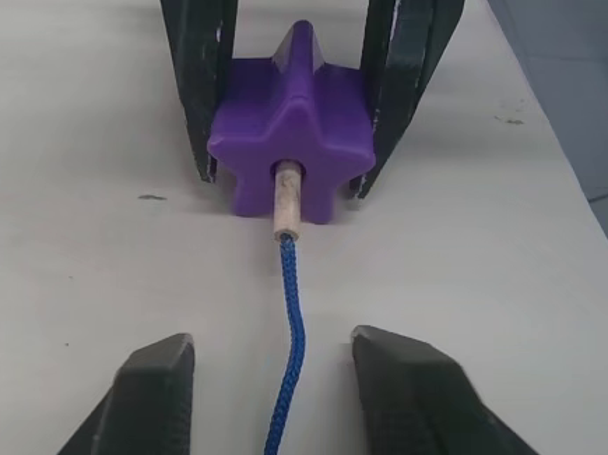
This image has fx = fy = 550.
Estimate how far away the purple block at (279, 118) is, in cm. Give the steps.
True span ≈ 3.2 cm
Edges: (216, 112), (371, 128)
Span in pixels = sqrt((371 - 216)^2 + (128 - 112)^2) = 156 px
Depth = focal length * true span / span in pixels = 550 * 3.2 / 156 = 11.3 cm
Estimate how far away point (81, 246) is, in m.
0.119
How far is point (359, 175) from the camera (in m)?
0.112
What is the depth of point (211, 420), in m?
0.097
